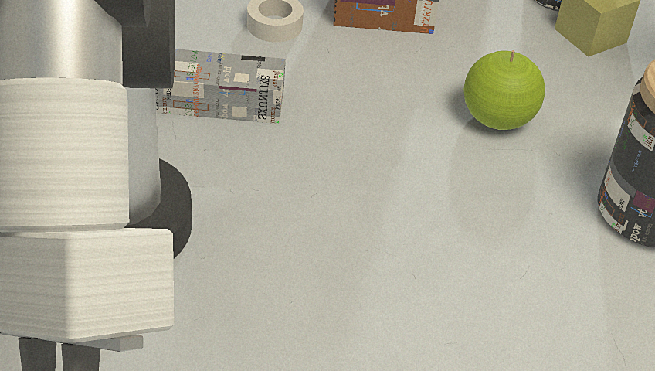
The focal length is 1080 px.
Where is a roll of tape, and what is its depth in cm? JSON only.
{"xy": [275, 25], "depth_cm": 100.1}
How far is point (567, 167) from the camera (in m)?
0.917
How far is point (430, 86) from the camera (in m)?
0.983
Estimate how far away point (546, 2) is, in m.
1.078
